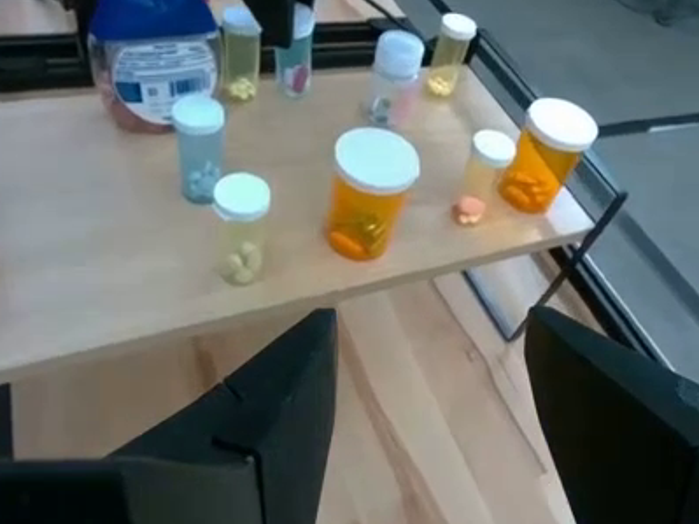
Can you tell how far the surface at (543, 400) is from the camera? In m, please. Tell me briefly. 0.096 meters, roughly.
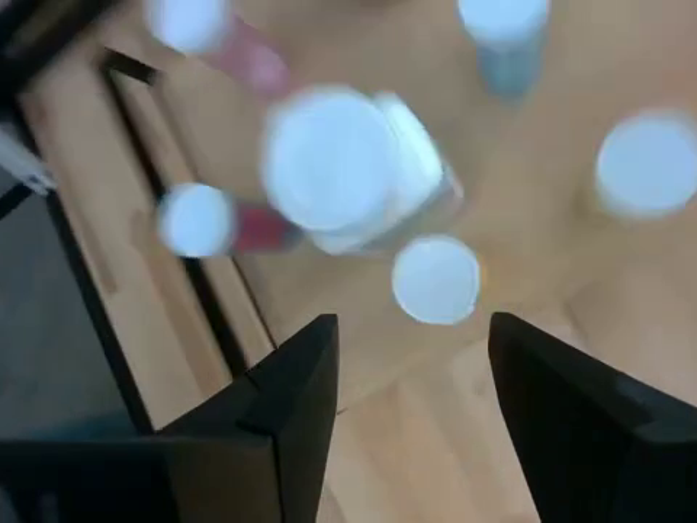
Can you tell how far the surface at (44, 278) is from the camera? In m, please. Tell me briefly. 1.535 meters, roughly.
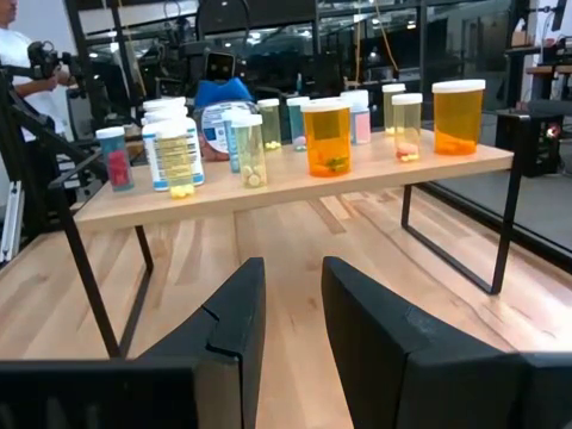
Can you tell how far the surface at (538, 348) is from the camera? In m, please. Tell me briefly. 0.317 meters, roughly.
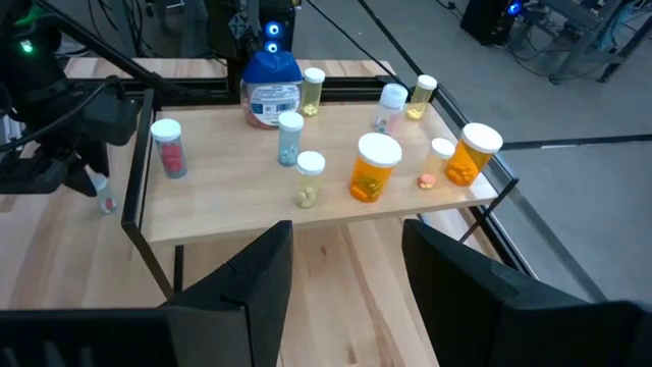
Can you tell how far the surface at (98, 167) is from the camera? In m, please. Tell me briefly. 0.427 meters, roughly.
